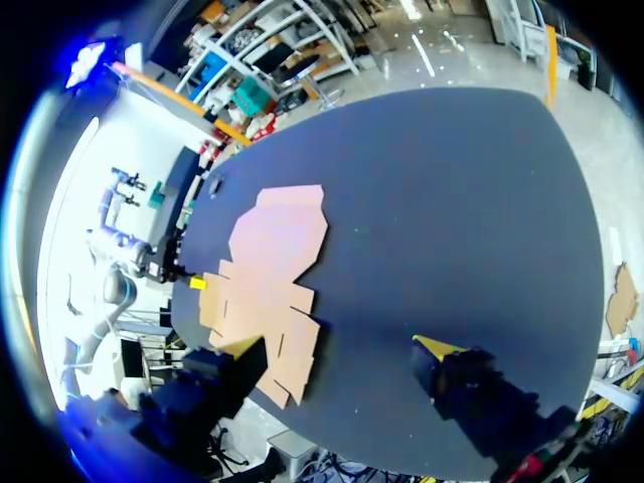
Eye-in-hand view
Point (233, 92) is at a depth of 1714 mm.
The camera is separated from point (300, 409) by 277 mm.
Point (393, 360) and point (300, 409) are 182 mm apart.
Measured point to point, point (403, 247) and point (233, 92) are 2794 mm apart.
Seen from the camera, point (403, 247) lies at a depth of 268 mm.
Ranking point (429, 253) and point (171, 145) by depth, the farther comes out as point (171, 145).
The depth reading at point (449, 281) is 226 mm.
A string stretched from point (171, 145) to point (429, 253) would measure 3778 mm.
